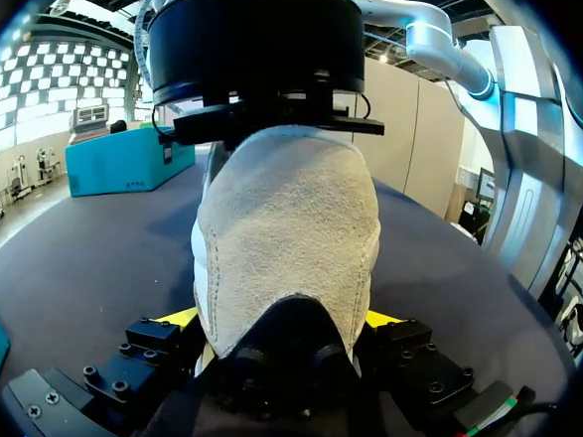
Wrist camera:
How much distance separates the camera from the spot at pixel (288, 268)?
Answer:
6.4 centimeters
What's the difference between how far the spot at pixel (123, 307) is and how far the spot at pixel (270, 185) is from the camera?
Answer:
4.8 centimeters
please estimate depth for the spot at pixel (297, 244)
Answer:
6.5 centimeters
Of the two, the spot at pixel (216, 311) and the spot at pixel (446, 308), which is closest to the camera?
Answer:
the spot at pixel (216, 311)
How much distance separates the camera from the spot at pixel (173, 228)?
Answer:
24.2 centimeters
The spot at pixel (173, 228) from the spot at pixel (216, 311), distance?
Answer:
21.8 centimeters
how far is the spot at pixel (446, 308) from the spot at pixel (297, 244) in real life
Answer:
18.5 centimeters
